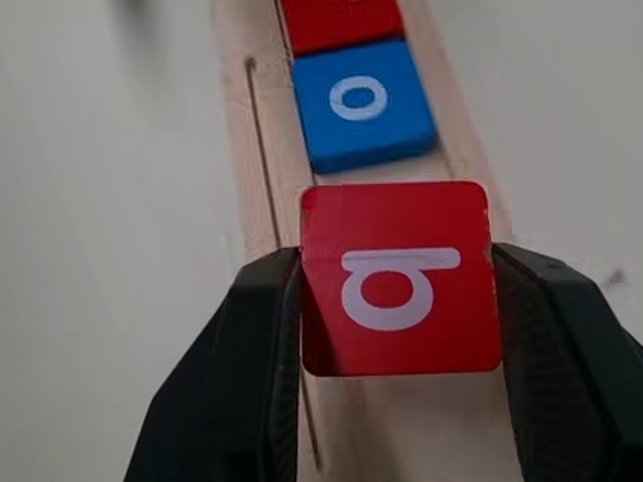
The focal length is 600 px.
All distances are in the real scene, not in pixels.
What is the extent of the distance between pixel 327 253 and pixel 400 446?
4.4cm

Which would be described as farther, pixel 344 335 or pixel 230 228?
pixel 230 228

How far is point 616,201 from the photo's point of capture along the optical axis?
0.447 feet

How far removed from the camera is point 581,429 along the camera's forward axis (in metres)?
0.06

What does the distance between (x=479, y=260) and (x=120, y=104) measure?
104mm

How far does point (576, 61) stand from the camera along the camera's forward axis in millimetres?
151

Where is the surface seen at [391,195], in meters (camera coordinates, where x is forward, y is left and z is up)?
(0.101, -0.012, 0.008)

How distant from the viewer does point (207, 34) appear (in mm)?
160

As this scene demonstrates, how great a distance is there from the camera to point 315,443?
4.61 inches

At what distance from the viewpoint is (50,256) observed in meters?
0.14

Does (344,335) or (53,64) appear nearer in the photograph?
(344,335)

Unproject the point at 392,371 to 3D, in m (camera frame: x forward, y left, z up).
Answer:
(0.092, -0.011, -0.020)

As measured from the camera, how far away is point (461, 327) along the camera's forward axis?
9.2cm

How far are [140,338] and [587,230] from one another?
4.02 inches

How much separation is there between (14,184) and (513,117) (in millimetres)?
125

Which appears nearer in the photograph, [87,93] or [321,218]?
[321,218]

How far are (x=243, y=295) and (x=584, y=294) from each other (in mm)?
45

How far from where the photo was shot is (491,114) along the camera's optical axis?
14.6 centimetres

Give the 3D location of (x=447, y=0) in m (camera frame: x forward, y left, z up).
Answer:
(0.160, -0.035, 0.066)

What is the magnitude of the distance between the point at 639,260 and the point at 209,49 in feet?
0.39

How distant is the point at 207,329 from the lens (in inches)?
2.98
